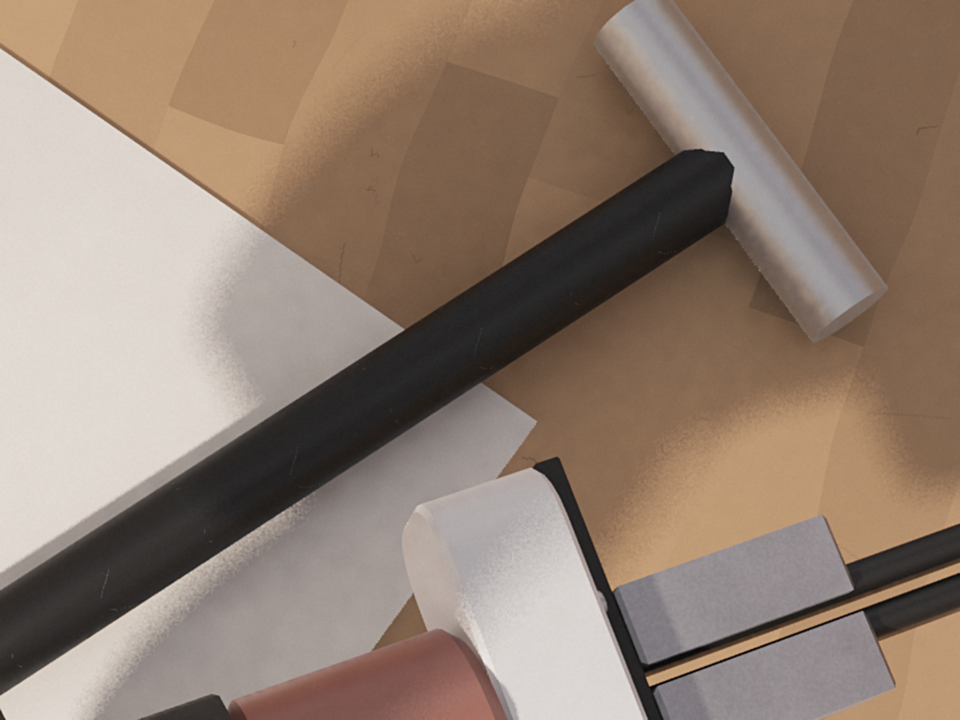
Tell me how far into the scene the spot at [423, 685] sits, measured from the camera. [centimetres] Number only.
42.7
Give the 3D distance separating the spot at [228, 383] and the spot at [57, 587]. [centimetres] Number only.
8.0
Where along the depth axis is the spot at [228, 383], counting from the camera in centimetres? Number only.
63.6
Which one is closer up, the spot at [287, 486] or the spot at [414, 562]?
spot at [414, 562]
